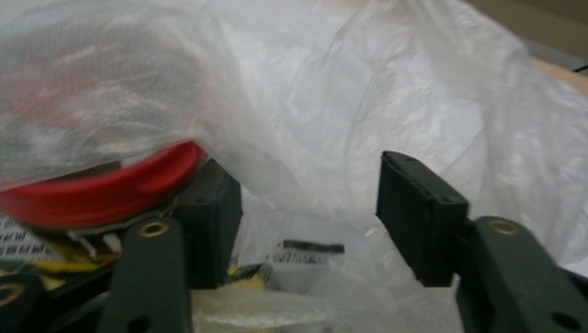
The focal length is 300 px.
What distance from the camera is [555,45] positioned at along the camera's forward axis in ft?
3.816

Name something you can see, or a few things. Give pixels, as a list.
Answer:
- red round lid (96, 190)

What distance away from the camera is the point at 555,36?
1146 mm
